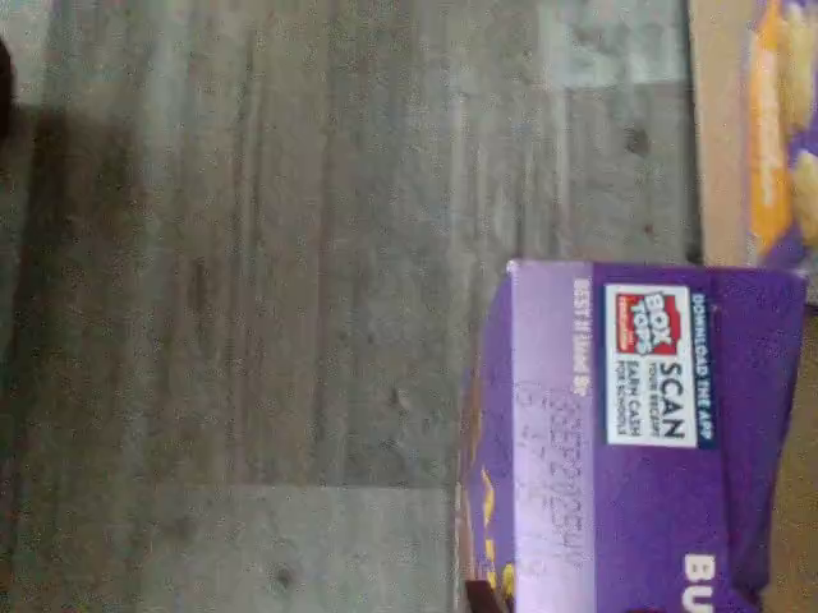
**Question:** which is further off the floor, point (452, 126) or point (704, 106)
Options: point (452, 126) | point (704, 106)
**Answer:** point (704, 106)

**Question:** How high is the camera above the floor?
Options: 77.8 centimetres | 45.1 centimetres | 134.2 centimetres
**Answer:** 45.1 centimetres

